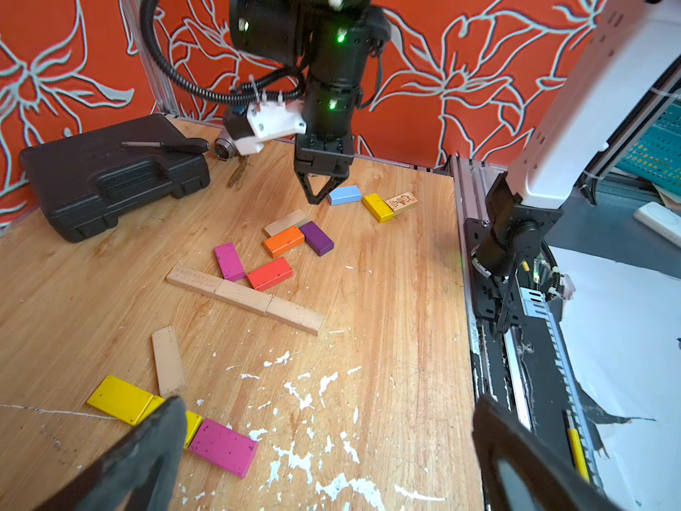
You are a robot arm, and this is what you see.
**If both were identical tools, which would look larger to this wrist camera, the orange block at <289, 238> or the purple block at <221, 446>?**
The purple block

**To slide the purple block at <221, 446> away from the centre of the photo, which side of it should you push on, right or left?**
Right

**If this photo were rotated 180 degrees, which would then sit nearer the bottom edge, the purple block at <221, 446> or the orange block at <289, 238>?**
The orange block

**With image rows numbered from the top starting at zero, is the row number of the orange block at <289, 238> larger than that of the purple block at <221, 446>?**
No

